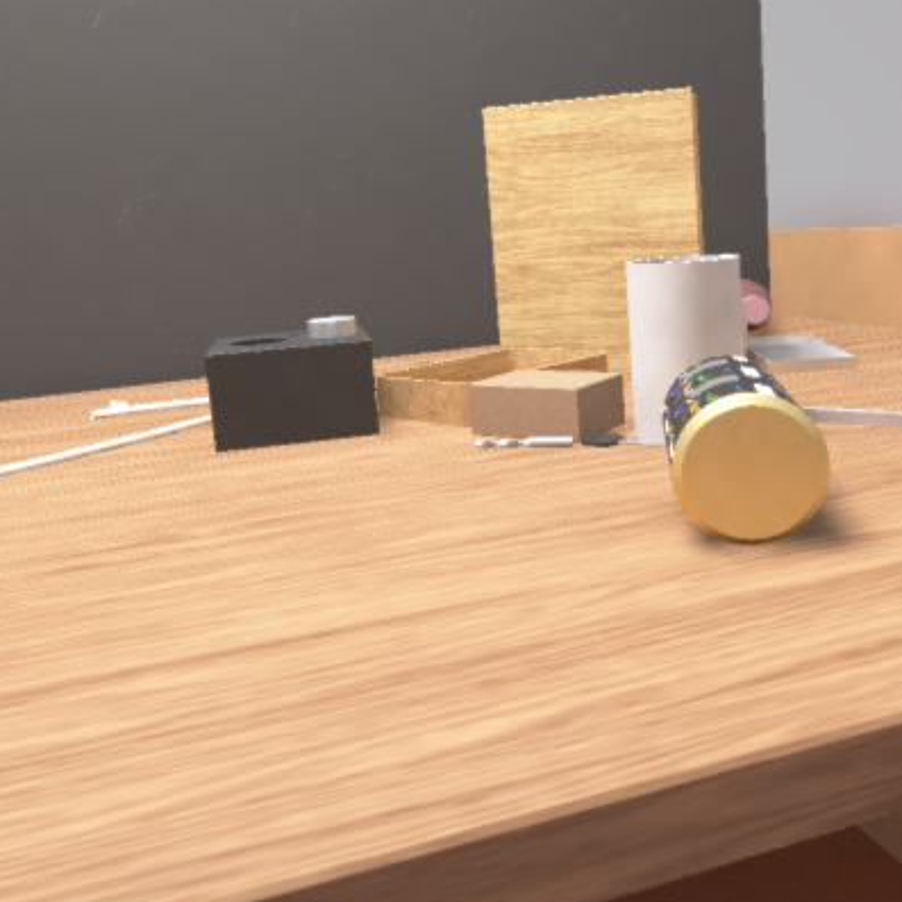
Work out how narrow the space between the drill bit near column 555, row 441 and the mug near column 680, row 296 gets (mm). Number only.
42
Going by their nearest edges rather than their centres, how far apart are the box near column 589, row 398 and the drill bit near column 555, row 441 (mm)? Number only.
7
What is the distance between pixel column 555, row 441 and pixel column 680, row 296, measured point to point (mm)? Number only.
120
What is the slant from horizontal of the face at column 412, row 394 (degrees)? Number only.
90
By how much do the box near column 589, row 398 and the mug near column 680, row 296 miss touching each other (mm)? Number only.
20
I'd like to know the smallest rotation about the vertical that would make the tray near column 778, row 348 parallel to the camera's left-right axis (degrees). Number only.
84
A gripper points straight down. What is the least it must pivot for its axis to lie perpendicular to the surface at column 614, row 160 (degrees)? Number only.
90
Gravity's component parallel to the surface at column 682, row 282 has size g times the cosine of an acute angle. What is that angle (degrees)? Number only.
0
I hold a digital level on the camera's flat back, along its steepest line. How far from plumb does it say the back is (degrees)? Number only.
13
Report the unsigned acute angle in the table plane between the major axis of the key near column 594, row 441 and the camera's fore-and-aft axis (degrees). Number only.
46
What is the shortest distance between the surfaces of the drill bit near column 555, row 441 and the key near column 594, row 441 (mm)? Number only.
5
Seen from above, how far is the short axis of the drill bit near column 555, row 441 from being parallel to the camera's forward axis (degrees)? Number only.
17
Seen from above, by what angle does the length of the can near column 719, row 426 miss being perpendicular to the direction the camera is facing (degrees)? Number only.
80
